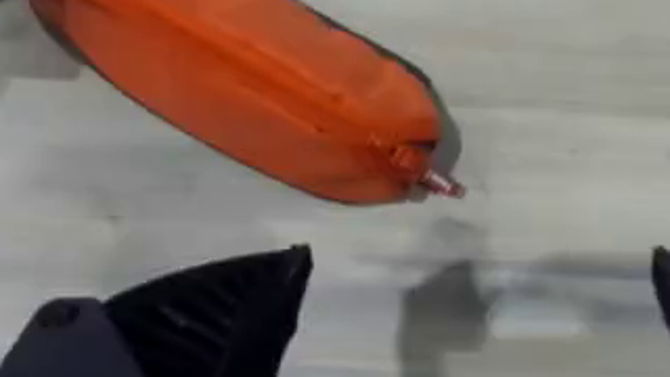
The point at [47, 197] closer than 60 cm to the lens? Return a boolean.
true
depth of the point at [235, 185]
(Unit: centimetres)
approx. 43.6 cm
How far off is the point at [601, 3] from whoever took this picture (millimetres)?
approx. 407 mm
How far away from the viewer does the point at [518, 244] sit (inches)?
approx. 15.8 in
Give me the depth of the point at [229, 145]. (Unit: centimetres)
approx. 40.0 cm
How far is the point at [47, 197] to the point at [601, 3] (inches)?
approx. 12.8 in
